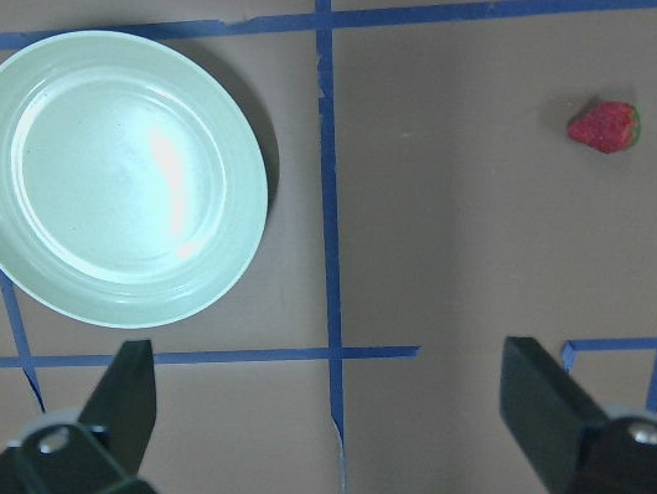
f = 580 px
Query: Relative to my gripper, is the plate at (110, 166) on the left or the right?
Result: left
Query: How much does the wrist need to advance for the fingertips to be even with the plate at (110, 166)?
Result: ~22.8 cm
